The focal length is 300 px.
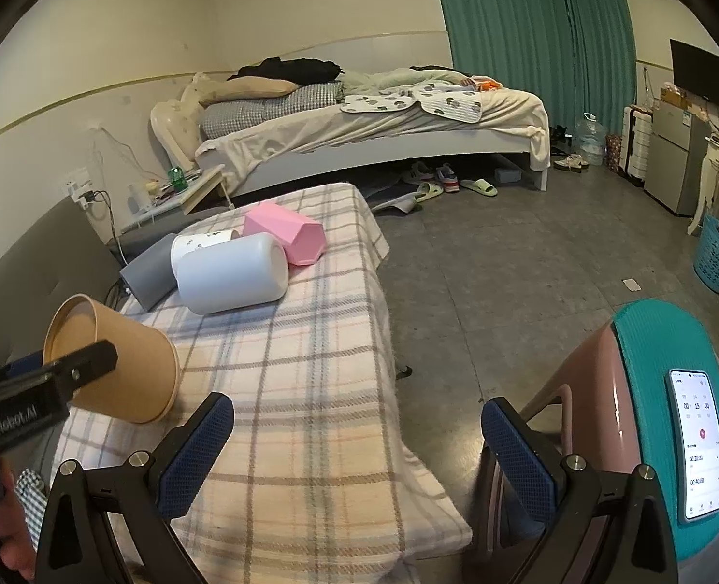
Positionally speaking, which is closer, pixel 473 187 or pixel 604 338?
pixel 604 338

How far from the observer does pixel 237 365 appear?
23.8cm

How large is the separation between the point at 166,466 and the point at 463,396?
2.443ft

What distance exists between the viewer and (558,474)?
0.054 metres

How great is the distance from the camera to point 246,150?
1372mm

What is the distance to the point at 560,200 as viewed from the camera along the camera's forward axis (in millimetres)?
1388

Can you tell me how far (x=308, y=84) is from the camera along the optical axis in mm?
1417

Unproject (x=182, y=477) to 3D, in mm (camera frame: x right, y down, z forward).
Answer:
(-50, 51, 61)

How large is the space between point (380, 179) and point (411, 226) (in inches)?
21.94

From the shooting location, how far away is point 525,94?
1167mm

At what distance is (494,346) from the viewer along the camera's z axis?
787 mm

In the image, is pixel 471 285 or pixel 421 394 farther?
pixel 471 285

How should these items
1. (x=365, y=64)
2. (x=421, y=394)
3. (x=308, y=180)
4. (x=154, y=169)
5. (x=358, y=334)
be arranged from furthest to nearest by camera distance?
(x=365, y=64) → (x=308, y=180) → (x=154, y=169) → (x=421, y=394) → (x=358, y=334)

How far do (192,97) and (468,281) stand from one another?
1991 mm

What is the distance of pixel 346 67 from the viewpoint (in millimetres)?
2211

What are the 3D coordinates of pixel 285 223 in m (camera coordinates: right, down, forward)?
(-0.079, -0.074, 0.309)

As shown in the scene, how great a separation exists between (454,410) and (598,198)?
1747 mm

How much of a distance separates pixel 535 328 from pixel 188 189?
4.561 feet

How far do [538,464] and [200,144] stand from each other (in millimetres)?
1939

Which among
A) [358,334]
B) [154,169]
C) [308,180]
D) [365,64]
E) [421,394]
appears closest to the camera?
[358,334]

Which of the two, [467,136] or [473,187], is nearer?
[467,136]

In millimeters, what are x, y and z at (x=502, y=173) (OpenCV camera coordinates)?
(876, -740, 1583)

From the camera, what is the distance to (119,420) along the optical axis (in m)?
0.204
